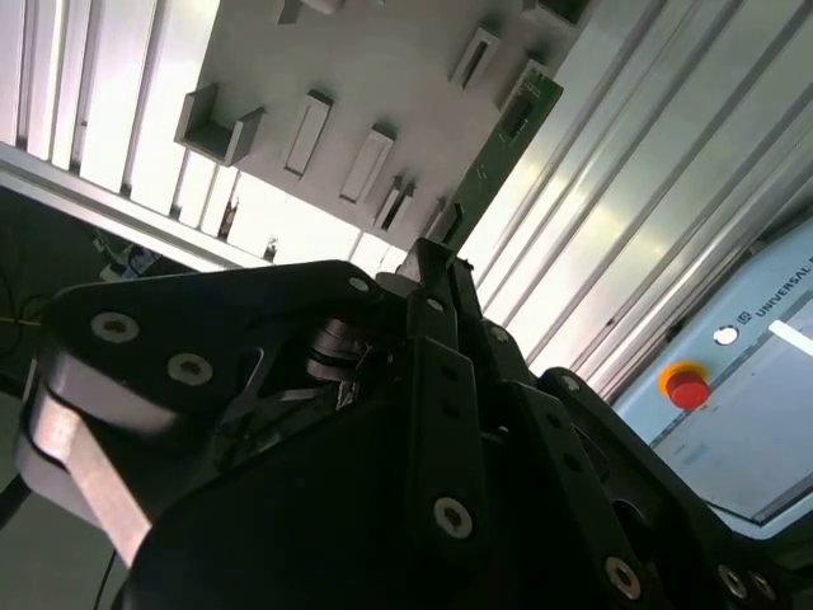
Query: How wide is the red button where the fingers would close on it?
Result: 1.1 inches.
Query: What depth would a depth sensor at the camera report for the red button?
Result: 15.1 inches.
